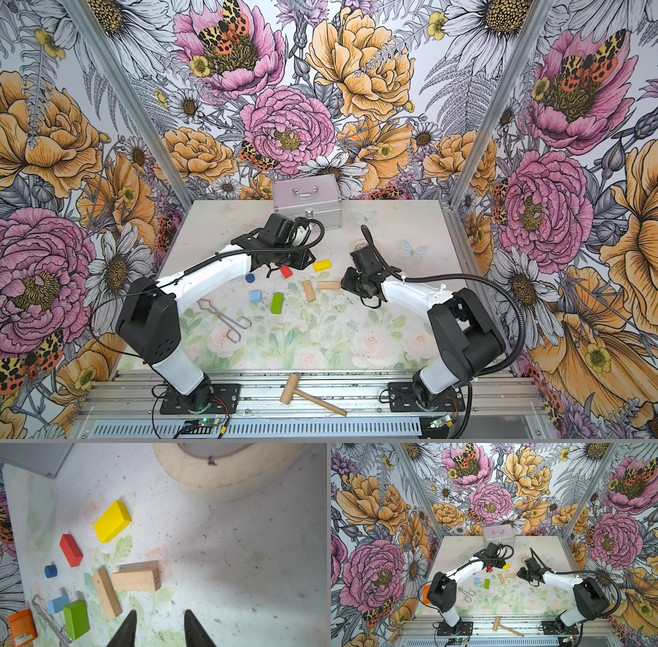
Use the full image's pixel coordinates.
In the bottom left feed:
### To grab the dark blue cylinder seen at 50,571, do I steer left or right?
left

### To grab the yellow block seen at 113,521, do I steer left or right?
left

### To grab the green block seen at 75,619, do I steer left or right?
left

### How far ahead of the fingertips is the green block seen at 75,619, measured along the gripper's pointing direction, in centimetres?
8.4

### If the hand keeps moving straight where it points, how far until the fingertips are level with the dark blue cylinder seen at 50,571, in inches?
6.9

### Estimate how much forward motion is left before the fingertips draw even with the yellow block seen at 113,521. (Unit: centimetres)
9.9

